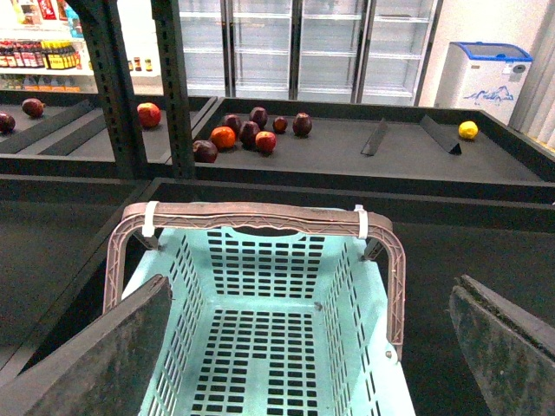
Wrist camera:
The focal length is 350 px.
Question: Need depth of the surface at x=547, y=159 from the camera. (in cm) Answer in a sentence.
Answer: From where the picture was taken, the surface at x=547, y=159 is about 110.8 centimeters away.

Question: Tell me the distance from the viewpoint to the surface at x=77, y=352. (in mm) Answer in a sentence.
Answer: From the lens, the surface at x=77, y=352 is about 67 millimeters away.

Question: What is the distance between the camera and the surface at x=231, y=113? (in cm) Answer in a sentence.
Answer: The surface at x=231, y=113 appears at a camera distance of 167.6 centimeters.

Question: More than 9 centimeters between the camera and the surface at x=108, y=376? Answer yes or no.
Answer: no

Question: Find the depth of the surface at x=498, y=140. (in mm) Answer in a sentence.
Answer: In camera coordinates, the surface at x=498, y=140 has a depth of 1387 millimeters.

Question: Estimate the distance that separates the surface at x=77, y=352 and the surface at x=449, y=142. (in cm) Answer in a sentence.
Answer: The surface at x=77, y=352 and the surface at x=449, y=142 are 148.4 centimeters apart.

